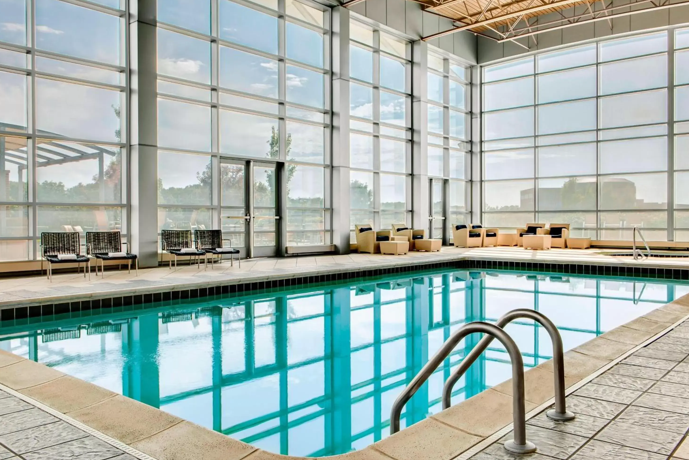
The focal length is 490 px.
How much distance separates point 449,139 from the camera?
16.3m

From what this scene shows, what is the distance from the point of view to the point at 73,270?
853 cm

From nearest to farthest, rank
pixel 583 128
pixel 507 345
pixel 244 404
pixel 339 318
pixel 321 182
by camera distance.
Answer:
pixel 507 345, pixel 244 404, pixel 339 318, pixel 321 182, pixel 583 128

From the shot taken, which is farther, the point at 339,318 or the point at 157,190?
the point at 157,190

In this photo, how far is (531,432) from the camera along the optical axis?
2133mm

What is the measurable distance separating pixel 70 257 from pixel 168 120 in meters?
3.44

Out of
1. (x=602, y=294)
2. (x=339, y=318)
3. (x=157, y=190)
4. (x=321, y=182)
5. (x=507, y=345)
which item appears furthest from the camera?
(x=321, y=182)

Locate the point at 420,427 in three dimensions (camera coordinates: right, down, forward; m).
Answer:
(0.35, 0.91, 2.25)

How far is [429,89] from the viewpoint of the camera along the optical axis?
15.7 metres

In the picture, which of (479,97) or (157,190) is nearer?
(157,190)

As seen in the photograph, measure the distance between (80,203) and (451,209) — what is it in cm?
1154

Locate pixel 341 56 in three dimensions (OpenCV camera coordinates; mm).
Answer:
(-71, -4396, 12431)

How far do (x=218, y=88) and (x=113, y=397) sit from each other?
8.67 meters

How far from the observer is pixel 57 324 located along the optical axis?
5390 mm

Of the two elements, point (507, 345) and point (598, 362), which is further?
point (598, 362)

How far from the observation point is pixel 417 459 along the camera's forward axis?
193 centimetres

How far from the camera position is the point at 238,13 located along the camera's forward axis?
10.9 m

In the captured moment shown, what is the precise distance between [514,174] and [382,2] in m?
7.10

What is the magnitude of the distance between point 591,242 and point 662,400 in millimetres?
13309

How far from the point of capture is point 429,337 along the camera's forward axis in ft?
16.2

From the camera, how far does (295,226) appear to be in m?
12.0

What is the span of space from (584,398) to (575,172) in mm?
14201

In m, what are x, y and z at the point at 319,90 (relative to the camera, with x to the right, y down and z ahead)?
(-0.64, -3.56, 12.48)
